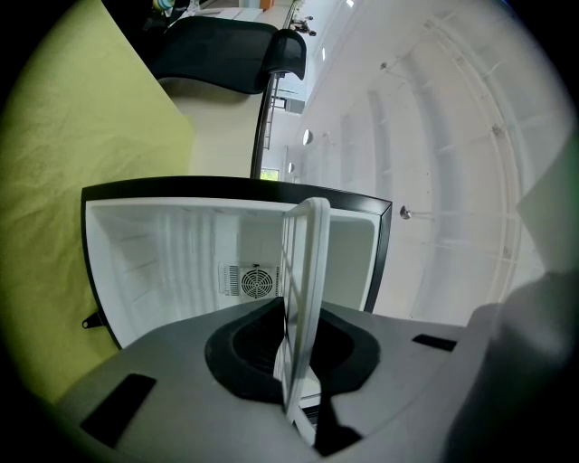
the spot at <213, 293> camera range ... 31.0cm.
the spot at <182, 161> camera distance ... 35.2cm.
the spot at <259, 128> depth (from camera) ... 41.3cm.
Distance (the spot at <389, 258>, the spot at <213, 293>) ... 272.4cm.
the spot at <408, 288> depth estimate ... 179.0cm.
